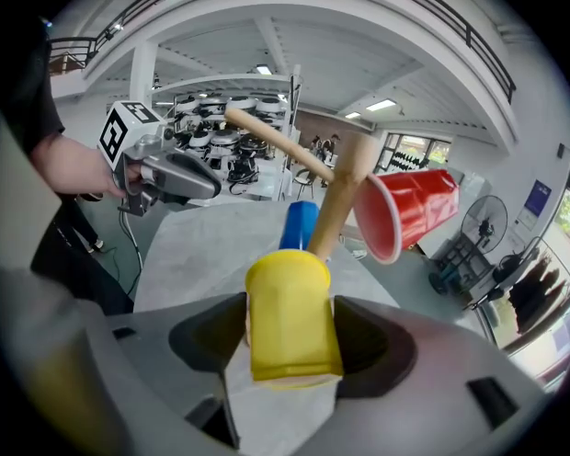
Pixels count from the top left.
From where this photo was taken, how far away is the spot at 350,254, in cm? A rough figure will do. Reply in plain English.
The spot at 350,254 sits 49 centimeters from the camera.
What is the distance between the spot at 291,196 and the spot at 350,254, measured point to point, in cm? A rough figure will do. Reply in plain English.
The distance from the spot at 291,196 to the spot at 350,254 is 300 centimeters.
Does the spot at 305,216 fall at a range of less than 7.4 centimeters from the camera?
No.
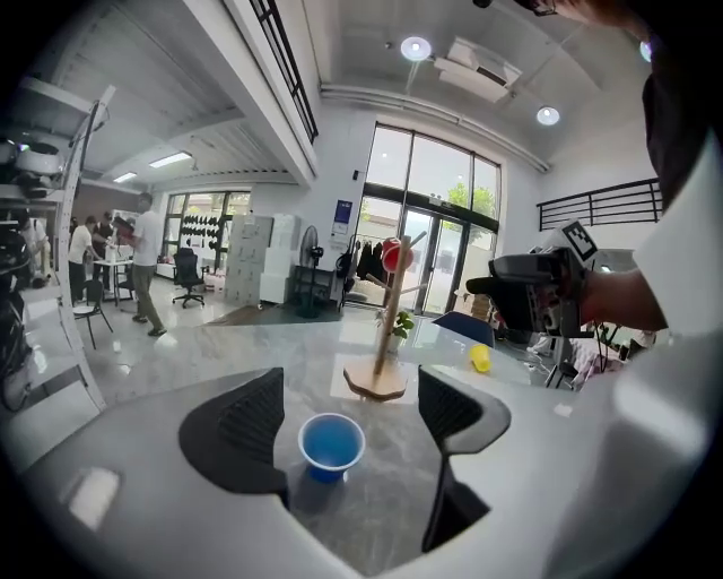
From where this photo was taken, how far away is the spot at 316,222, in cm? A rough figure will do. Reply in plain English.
The spot at 316,222 sits 324 centimeters from the camera.
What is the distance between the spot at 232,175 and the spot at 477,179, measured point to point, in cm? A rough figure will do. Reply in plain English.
The distance from the spot at 232,175 to the spot at 477,179 is 595 centimeters.
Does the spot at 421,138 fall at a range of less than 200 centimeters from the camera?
No.
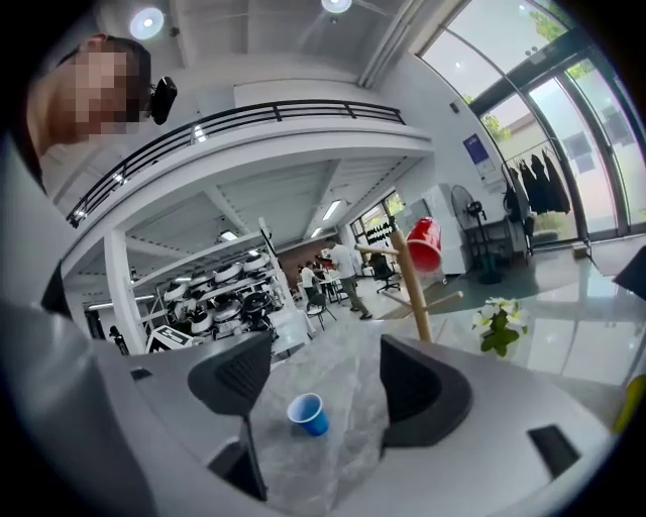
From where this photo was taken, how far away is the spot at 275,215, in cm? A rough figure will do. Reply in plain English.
The spot at 275,215 sits 367 centimeters from the camera.
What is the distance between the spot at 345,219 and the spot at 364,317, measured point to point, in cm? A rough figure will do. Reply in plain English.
The distance from the spot at 345,219 to the spot at 364,317 is 329 centimeters.
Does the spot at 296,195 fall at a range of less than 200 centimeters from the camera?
No.
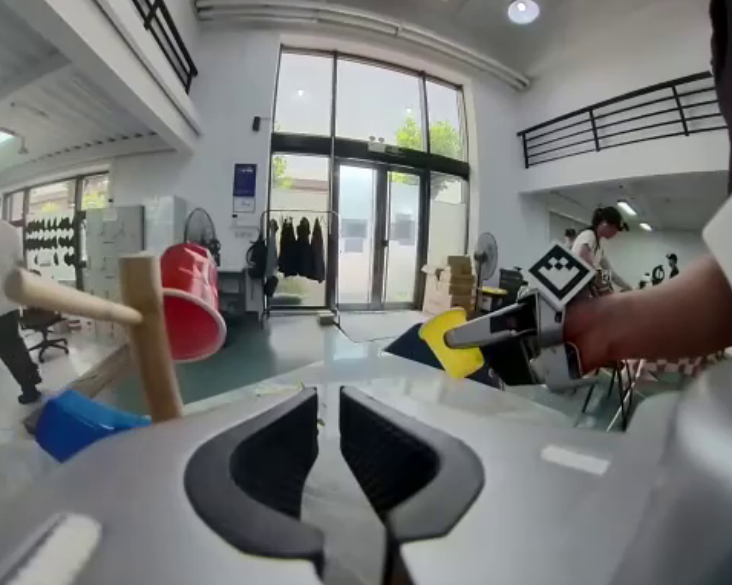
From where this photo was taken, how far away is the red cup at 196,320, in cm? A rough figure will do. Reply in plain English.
The red cup at 196,320 sits 13 centimeters from the camera.
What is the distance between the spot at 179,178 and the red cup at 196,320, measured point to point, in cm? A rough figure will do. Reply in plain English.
The distance from the spot at 179,178 to the red cup at 196,320 is 346 centimeters.
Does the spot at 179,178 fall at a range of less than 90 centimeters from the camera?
No.
